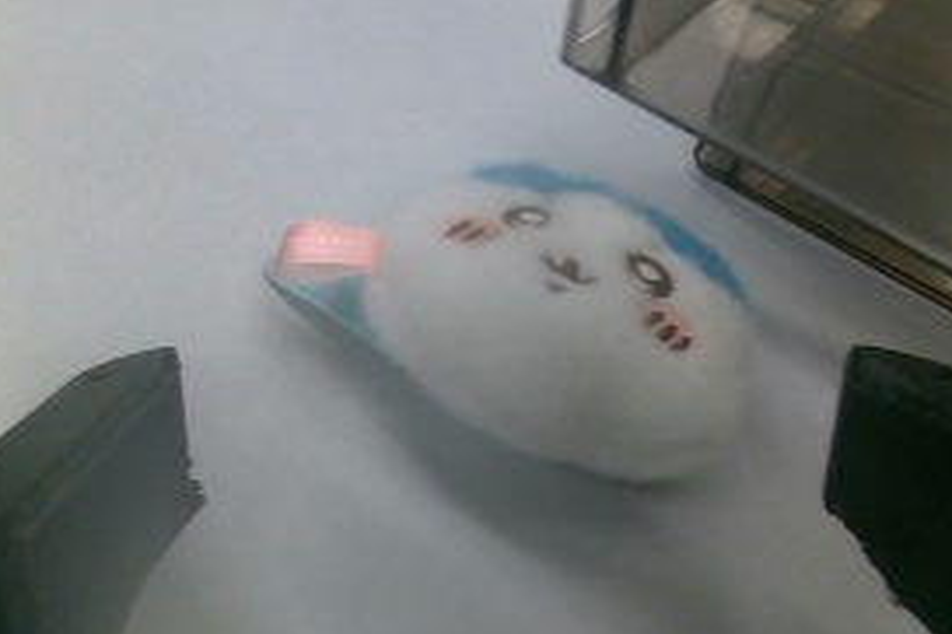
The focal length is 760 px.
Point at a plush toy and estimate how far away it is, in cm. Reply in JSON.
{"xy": [551, 306], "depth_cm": 11.0}
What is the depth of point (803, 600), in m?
0.119
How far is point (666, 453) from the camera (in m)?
0.112
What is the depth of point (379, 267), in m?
0.123
